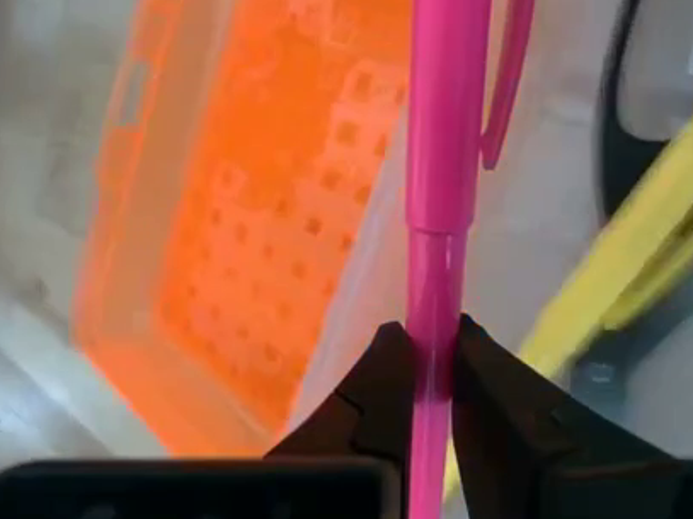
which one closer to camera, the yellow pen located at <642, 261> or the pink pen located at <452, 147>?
pink pen
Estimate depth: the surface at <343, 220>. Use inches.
7.5
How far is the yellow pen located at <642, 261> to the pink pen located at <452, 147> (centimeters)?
5.6
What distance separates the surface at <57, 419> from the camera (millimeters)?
354
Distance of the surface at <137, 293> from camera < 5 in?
No.
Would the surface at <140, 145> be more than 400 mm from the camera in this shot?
No.
